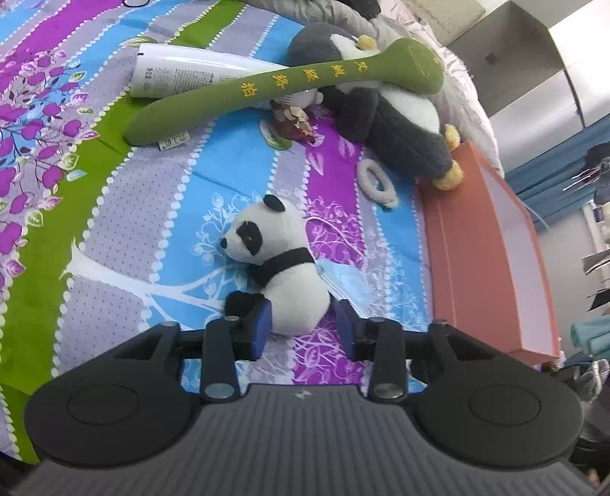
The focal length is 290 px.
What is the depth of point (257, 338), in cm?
10.1
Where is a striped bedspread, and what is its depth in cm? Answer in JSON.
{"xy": [153, 237], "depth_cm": 19.2}
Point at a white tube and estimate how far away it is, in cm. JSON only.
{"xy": [179, 73], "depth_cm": 22.1}
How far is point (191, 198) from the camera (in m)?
0.23
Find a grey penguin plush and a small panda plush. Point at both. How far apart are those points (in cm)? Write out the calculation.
Grey penguin plush: pixel (393, 115), depth ≈ 34.5 cm
Small panda plush: pixel (290, 263), depth ≈ 20.1 cm
Difference in the image plane ≈ 22.4 cm
Depth difference = 34.5 - 20.1 = 14.4 cm
Straight-line distance = √(difference in the image plane² + depth difference²) = √(22.4² + 14.4²) = 26.6 cm
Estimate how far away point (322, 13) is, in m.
0.42
